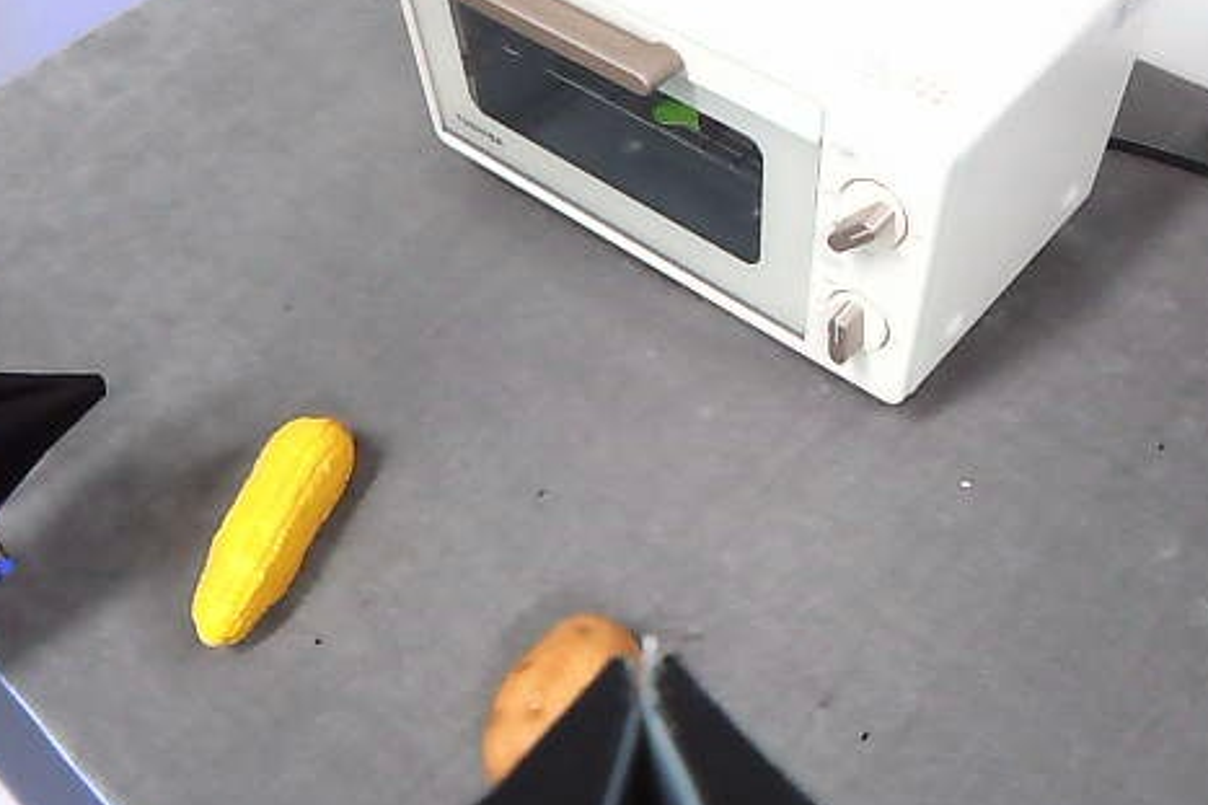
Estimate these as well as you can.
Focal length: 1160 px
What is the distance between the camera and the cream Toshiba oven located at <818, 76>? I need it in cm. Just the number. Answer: 51.5
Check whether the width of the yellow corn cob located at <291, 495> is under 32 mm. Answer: No.
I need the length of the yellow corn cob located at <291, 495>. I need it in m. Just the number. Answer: 0.129
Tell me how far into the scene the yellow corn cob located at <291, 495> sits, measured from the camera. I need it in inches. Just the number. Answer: 23.6
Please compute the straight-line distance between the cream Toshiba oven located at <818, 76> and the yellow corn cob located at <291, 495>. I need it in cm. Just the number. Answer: 33.1
